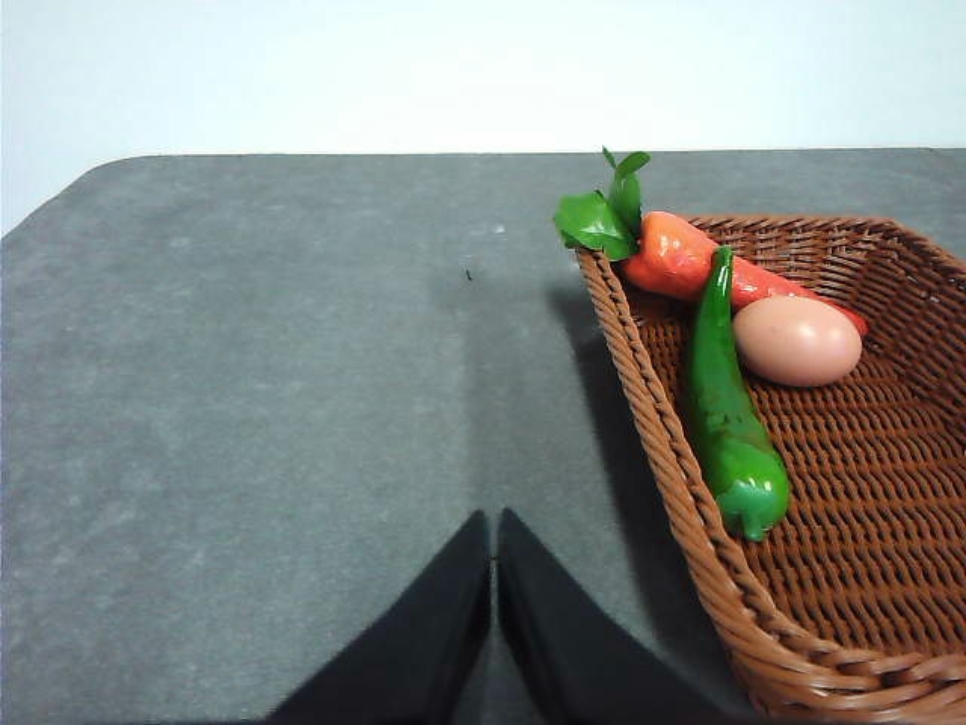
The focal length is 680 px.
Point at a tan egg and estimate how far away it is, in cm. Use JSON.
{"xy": [796, 340], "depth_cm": 32.6}
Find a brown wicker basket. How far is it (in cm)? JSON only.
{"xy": [839, 615], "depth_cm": 23.9}
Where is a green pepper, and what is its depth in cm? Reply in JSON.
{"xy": [743, 467], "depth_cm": 24.9}
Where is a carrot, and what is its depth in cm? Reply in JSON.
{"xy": [669, 265], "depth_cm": 35.8}
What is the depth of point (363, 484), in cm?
30.4
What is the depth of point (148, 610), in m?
0.248
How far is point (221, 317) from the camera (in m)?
0.423
